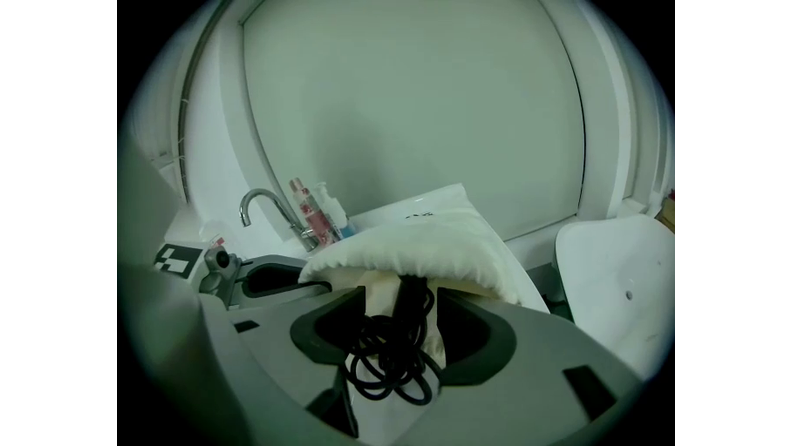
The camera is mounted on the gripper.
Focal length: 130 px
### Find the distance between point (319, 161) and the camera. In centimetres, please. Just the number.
44.8

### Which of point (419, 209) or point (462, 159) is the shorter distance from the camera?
point (419, 209)

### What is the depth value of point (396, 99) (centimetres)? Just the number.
31.7

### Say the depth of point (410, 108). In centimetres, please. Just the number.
32.7

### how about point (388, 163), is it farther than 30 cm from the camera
Yes.

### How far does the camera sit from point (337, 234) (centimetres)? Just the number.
35.8

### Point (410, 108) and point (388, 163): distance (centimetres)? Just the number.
19.0

